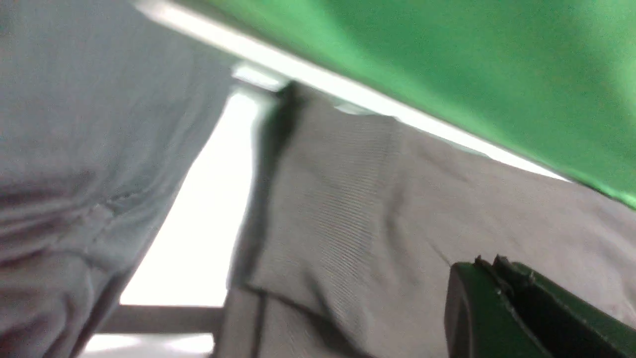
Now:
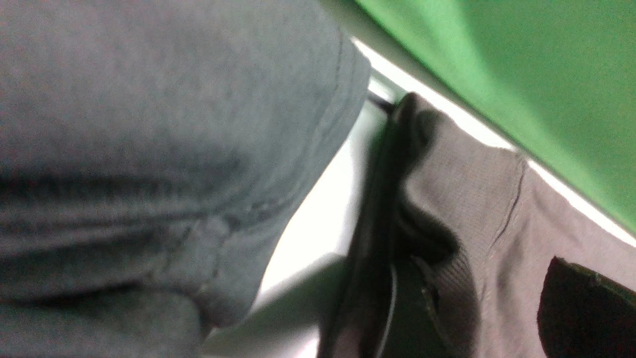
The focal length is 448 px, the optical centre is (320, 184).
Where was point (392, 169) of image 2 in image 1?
[274, 140]
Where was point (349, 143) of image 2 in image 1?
[235, 125]
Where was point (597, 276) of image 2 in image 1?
on the gripper
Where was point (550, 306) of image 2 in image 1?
on the gripper
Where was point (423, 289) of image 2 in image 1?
on the gripper
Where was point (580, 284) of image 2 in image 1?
on the gripper
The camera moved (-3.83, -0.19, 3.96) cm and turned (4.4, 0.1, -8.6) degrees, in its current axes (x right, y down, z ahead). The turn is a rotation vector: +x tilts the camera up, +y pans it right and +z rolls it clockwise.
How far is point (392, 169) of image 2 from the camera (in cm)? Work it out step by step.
Same point in image 1: (274, 140)
Lens distortion: small
With the camera's turn undone = (274, 140) rotated by (-4.4, -0.1, 8.6) degrees = (278, 168)
Disparity in x = 278 - 392 = -114 px
Pixels from centre = 278 - 320 = -42 px
Depth = (focal length * move right - pixels from centre * move ahead) / disparity = (448 * (-3.83) - (-42) * 3.96) / (-114) = (-1715.84 - (-166.32)) / (-114) = -1549.52 / (-114) = 13.6 cm
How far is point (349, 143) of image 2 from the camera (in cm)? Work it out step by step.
Same point in image 1: (235, 125)
Lens distortion: small
With the camera's turn undone = (235, 125) rotated by (-4.4, -0.1, 8.6) degrees = (242, 148)
Disparity in x = 242 - 349 = -107 px
Pixels from centre = 242 - 320 = -78 px
Depth = (focal length * move right - pixels from centre * move ahead) / disparity = (448 * (-3.83) - (-78) * 3.96) / (-107) = (-1715.84 - (-308.88)) / (-107) = -1406.96 / (-107) = 13.1 cm
